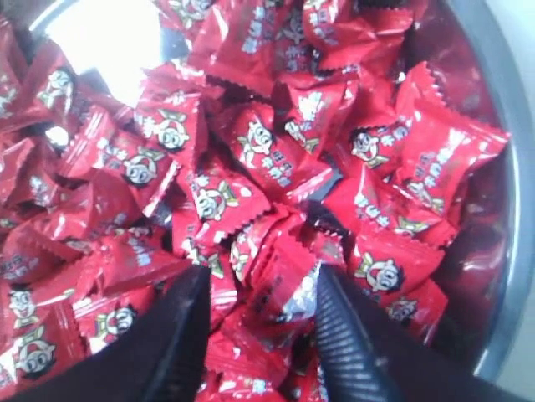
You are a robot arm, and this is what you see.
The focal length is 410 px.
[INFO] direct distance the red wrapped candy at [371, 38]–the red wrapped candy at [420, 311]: 89 mm
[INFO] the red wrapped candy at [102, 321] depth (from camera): 145 mm
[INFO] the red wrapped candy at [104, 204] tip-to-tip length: 32 mm
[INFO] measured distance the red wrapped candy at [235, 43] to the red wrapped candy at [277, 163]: 43 mm
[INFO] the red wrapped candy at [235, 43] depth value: 131 mm
